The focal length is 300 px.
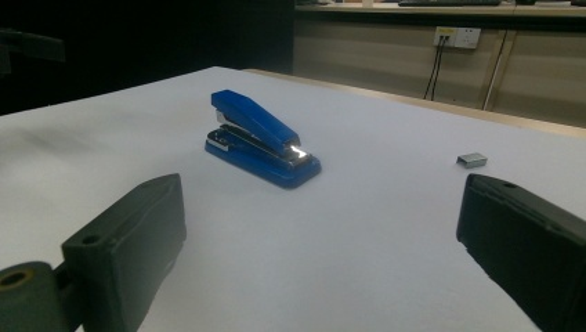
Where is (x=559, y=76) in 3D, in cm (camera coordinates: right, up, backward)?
(103.7, 34.6, -116.2)

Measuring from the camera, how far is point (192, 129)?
38.6 cm

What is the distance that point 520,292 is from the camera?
0.068 metres

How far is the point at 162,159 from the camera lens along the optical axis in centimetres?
31.8

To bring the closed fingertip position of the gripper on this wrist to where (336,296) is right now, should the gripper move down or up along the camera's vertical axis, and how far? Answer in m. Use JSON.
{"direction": "down", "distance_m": 0.069}

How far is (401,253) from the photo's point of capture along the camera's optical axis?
0.198 m

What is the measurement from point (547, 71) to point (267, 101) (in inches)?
50.75

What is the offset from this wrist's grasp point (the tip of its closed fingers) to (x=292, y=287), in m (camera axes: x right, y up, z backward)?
(-0.009, -0.066, -0.067)

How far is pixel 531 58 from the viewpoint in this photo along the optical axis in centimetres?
118.5

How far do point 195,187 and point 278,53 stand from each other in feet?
3.918

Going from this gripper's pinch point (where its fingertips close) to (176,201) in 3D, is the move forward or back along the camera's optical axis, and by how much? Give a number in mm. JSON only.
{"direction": "back", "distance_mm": 26}

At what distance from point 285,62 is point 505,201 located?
1.422 metres

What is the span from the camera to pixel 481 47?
4.119 feet

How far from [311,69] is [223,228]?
1606 millimetres

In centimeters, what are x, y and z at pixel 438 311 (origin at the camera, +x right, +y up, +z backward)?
(7.9, -7.9, -16.2)

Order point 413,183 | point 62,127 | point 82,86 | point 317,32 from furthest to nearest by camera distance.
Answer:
1. point 317,32
2. point 82,86
3. point 62,127
4. point 413,183

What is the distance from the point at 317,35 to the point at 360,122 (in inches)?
54.03

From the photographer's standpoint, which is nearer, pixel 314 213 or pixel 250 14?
pixel 314 213

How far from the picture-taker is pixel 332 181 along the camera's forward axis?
0.896 ft

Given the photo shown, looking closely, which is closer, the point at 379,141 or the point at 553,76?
the point at 379,141

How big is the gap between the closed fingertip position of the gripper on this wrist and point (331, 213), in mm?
129

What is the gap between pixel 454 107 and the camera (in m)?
0.489

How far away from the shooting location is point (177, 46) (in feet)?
3.171

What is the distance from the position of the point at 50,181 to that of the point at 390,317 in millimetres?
320

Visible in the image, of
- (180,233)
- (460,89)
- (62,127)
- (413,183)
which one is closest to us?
(180,233)

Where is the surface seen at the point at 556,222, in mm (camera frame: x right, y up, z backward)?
(53, -11, -60)

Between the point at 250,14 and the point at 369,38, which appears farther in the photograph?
the point at 369,38
